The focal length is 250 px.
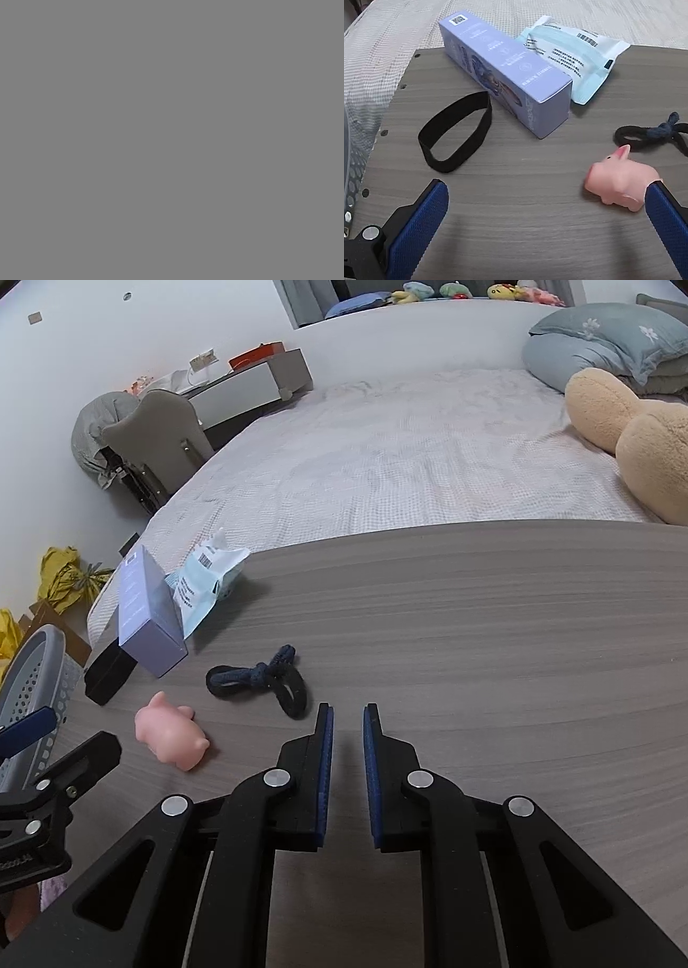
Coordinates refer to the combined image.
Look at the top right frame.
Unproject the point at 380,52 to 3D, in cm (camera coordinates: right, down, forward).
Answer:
(-28.3, -16.7, 42.8)

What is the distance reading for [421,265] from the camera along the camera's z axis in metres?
0.14

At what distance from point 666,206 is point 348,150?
0.718 feet

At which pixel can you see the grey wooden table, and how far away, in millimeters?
(546, 265), 137 millimeters

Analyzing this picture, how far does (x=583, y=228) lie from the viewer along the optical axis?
0.15 metres

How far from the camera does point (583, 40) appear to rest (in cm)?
18.9

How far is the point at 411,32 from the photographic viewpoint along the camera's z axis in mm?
454

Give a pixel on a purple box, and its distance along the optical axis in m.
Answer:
(503, 74), 0.167 m

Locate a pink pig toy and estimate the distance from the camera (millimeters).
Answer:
(617, 183), 131 millimeters

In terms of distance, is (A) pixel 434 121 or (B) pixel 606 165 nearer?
(B) pixel 606 165

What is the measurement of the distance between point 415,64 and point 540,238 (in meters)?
0.22

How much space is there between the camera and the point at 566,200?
158 millimetres

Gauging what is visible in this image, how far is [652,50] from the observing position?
23.3 cm

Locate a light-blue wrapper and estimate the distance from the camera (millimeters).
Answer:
[575, 50], 188 millimeters

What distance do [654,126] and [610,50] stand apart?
0.07m

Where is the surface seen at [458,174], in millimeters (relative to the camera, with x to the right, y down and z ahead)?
(-42, 26, 176)

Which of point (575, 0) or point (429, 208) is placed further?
point (575, 0)

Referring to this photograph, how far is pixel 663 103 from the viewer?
0.633 feet

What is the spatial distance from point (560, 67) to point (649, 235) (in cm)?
14.4

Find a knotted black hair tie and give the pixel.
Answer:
(659, 135)

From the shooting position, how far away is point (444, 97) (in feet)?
0.71

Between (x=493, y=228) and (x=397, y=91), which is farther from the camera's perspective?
(x=397, y=91)
